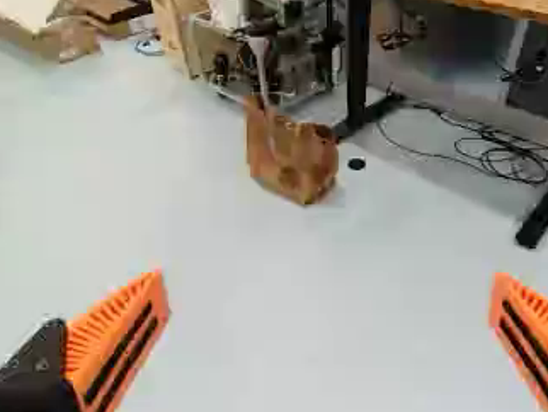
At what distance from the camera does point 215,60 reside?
1.966 meters

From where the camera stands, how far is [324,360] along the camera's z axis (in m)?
1.030

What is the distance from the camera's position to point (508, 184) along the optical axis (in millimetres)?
1442

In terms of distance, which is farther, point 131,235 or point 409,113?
point 409,113

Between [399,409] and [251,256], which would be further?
[251,256]

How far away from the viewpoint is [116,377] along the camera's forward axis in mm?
149

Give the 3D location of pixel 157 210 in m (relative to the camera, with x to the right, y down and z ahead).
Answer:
(-0.407, 0.014, 1.521)

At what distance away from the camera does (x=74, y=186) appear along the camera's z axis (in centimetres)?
167.4

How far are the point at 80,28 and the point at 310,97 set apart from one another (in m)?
1.461

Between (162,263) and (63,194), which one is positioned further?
(63,194)

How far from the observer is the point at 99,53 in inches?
104.38

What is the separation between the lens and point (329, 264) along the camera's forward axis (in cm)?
125.0

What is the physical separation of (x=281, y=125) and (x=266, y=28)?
0.566 meters

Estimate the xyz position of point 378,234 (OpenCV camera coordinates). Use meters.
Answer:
(0.346, 0.094, 1.323)

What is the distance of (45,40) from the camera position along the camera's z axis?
2440 mm

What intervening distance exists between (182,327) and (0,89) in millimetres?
1971

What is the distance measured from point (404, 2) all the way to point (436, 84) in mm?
406

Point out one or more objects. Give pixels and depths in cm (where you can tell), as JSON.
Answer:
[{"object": "bag", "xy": [293, 157], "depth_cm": 140.3}, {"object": "cables", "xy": [509, 157]}]
